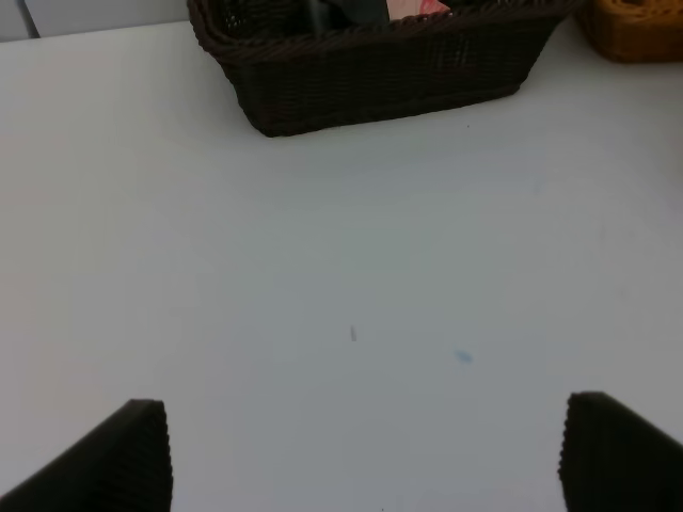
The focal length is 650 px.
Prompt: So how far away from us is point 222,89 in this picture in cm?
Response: approximately 52 cm

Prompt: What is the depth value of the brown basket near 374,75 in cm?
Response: approximately 44 cm

